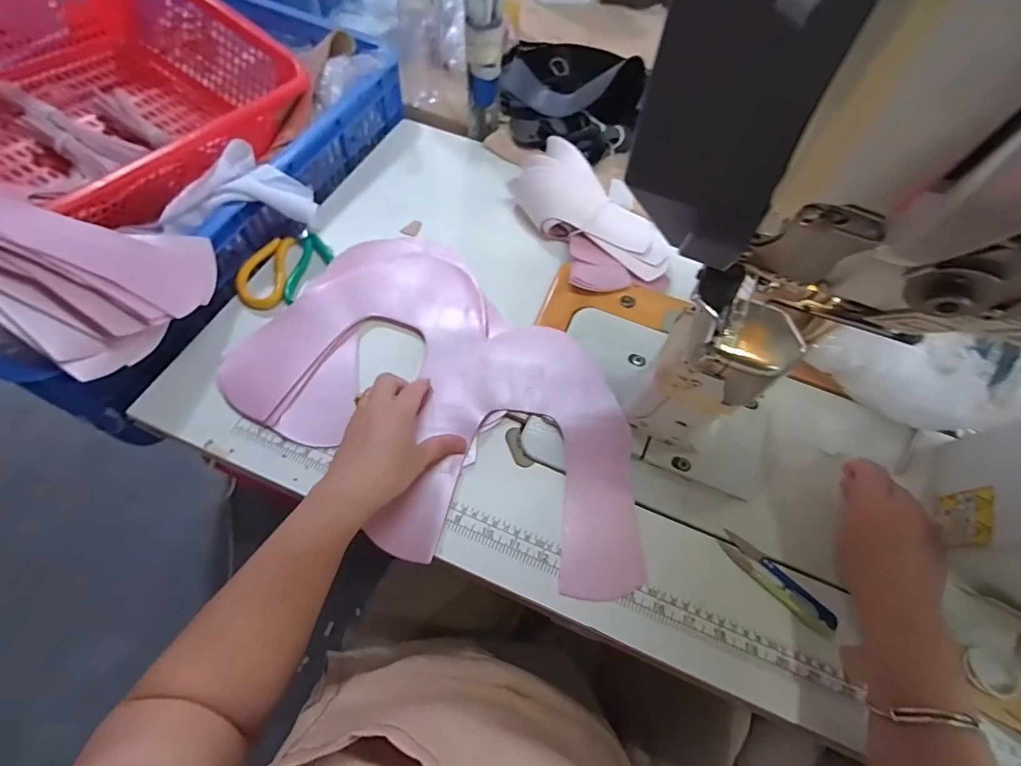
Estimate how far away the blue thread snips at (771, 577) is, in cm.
42.3
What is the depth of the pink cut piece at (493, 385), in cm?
45.9
